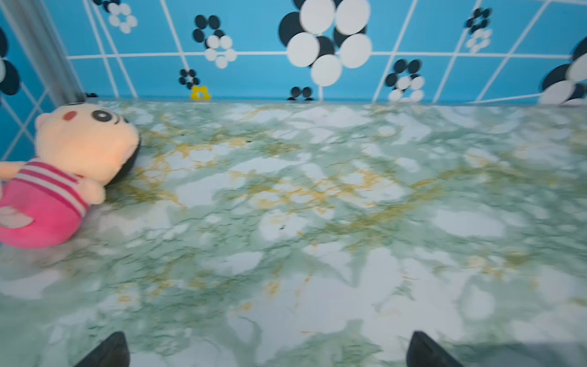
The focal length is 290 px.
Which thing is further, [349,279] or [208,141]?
[208,141]

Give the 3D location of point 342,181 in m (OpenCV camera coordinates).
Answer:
(0.067, -0.002, 0.414)

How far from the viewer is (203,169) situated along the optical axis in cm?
40.9

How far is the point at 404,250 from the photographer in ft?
1.145

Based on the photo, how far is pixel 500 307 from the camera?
31.5 centimetres

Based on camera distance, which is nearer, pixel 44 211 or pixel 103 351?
pixel 103 351

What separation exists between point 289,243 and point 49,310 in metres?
0.258

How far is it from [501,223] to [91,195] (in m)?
0.493

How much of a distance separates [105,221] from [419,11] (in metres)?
0.552

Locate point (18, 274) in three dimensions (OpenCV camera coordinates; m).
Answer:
(-0.303, 0.094, 0.282)

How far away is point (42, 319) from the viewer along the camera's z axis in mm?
256

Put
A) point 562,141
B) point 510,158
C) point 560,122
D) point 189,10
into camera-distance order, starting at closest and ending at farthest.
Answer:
point 189,10, point 510,158, point 562,141, point 560,122

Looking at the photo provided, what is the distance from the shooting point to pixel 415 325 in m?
0.294

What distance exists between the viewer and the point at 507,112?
1.851ft

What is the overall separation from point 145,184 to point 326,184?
252 mm

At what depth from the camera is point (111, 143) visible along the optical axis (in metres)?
0.320

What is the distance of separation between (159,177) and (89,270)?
5.64 inches

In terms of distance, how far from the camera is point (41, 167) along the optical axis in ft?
0.940

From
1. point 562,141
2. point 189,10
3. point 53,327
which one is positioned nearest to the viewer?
point 53,327

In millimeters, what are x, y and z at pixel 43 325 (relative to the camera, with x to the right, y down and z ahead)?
(-245, 130, 254)

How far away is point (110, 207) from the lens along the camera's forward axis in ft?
1.143

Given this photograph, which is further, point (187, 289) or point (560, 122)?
point (560, 122)

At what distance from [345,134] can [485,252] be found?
0.787 ft
